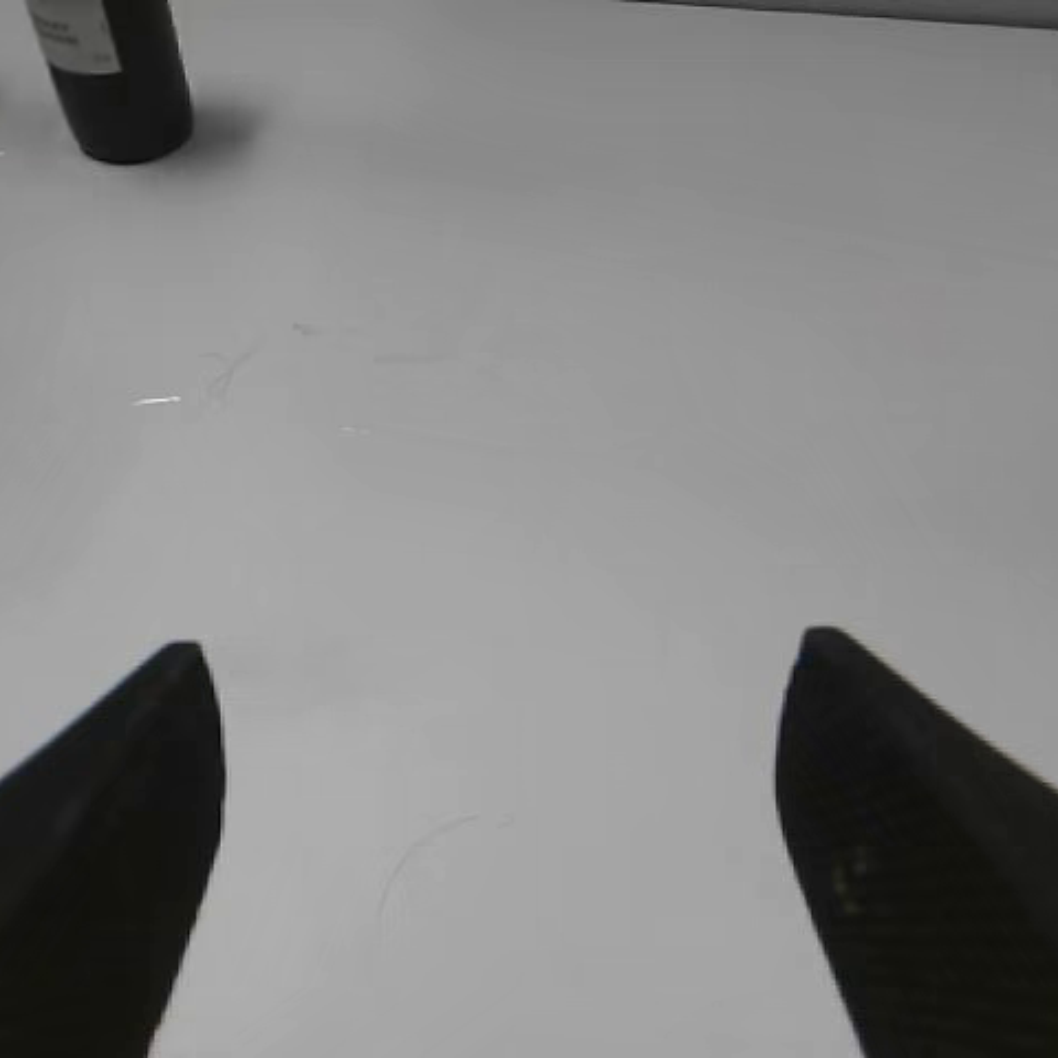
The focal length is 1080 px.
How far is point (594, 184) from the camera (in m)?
0.52
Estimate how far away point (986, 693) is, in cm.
35.1
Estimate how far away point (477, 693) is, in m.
0.35
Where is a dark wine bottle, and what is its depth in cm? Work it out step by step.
Location: (109, 49)
Edges: (55, 88), (182, 59)
Apparent span = √((182 - 55)² + (88 - 59)²) = 130 px
Real span ≈ 5.8 cm
Distance = focal length × real span / apparent span = 1080 × 5.8 / 130 = 48.2 cm
